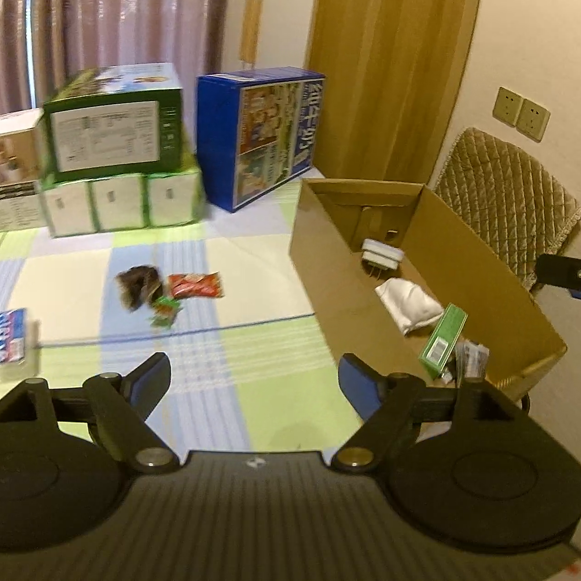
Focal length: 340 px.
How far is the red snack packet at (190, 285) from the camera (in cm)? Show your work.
Physical size: about 7.0 cm
Endpoints: (167, 286), (221, 285)
Size in pixels = sqrt((221 - 167)^2 + (286 - 285)^2) = 54 px
Distance from the camera = focal length * physical size / size in pixels = 340 * 7.0 / 54 = 44.1 cm
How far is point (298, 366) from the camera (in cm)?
37.9
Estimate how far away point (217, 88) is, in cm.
46.2
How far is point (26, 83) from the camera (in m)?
1.012
